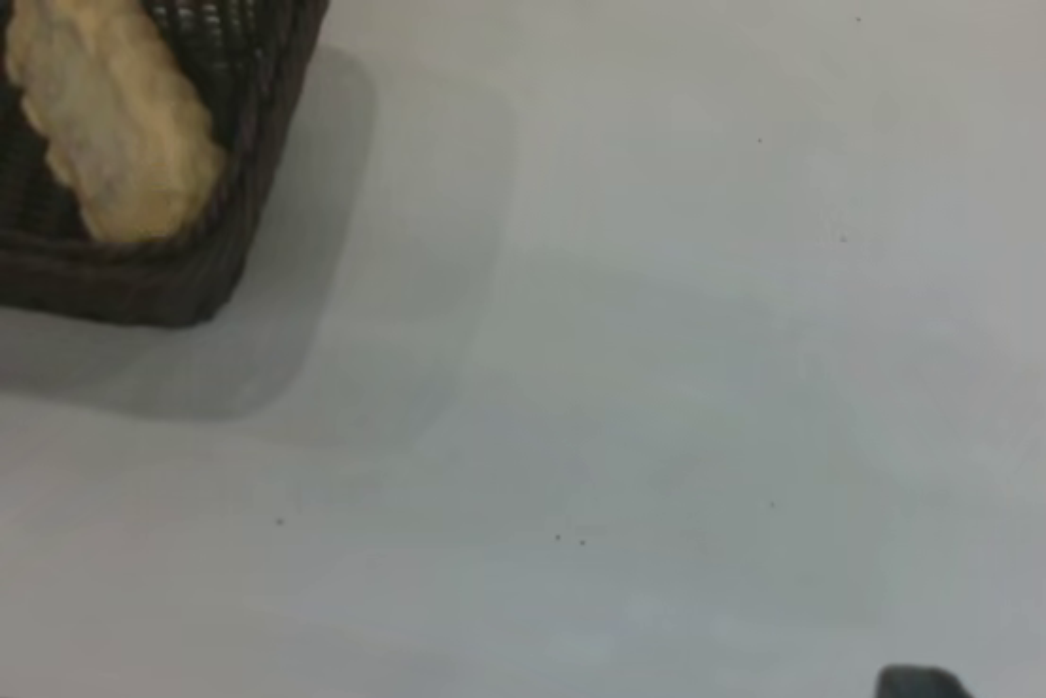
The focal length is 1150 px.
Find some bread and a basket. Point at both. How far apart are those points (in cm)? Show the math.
Bread: at (120, 114), depth ~ 42.9 cm
Basket: at (224, 46), depth ~ 50.3 cm
Offset in the image plane ~ 5.4 cm
Depth offset = 50.3 - 42.9 = 7.4 cm
Total distance = sqrt(offset in the image plane**2 + depth offset**2) = sqrt(5.4**2 + 7.4**2) = 9.2 cm
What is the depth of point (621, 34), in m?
0.56
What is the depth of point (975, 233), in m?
0.52
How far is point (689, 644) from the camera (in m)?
0.43
